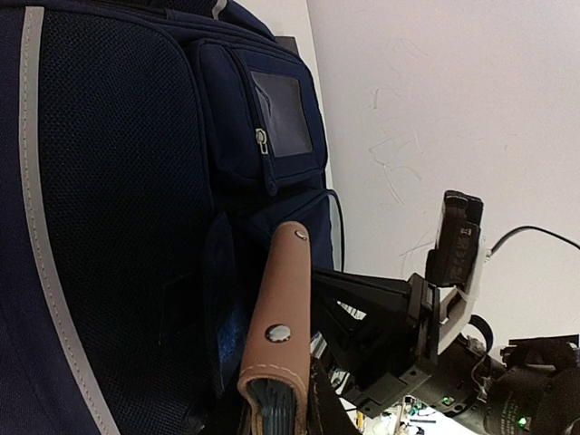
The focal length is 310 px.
Operator: Along the viewing direction, how far away is the tan wallet at pixel x=279, y=308? (in cm)
Robot: Around 8.4 centimeters.
Operator: What depth does the camera see the point at x=271, y=197 at? (in cm)
Robot: Around 24.7 centimeters.
Operator: Order the point at x=544, y=283 and the point at x=273, y=31 by distance to the camera: which is closest?
Robot: The point at x=273, y=31.
Operator: Does the point at x=68, y=328 or the point at x=507, y=391 sit farther from the camera?
Robot: The point at x=507, y=391.
